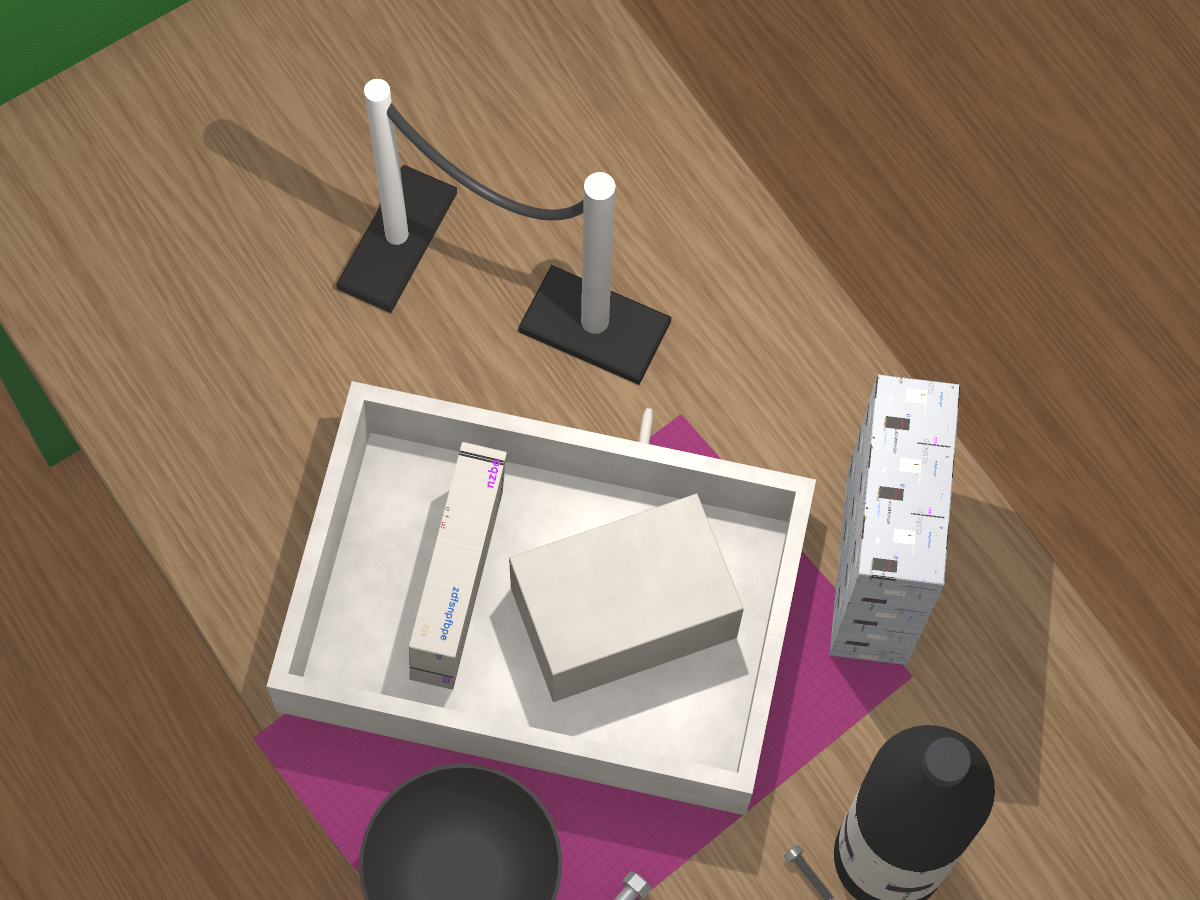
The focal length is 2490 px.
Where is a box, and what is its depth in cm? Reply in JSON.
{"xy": [625, 597], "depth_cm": 192.8}
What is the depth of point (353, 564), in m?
2.02
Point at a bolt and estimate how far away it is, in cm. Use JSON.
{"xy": [807, 871], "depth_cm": 192.7}
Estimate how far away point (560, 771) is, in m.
1.95
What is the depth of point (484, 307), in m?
2.10
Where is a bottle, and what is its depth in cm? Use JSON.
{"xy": [913, 815], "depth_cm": 169.3}
